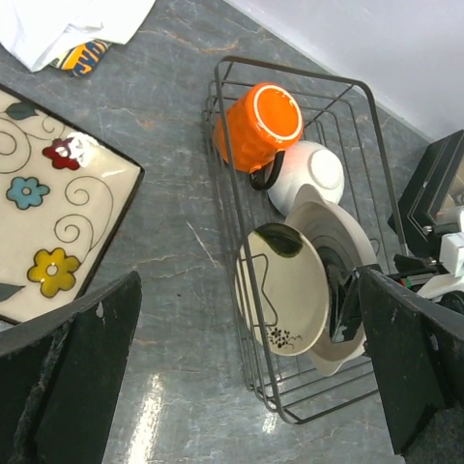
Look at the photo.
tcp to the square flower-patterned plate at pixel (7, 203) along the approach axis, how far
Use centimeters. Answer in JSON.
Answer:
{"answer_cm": 18.3}
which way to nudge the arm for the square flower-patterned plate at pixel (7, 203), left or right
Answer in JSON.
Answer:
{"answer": "left"}
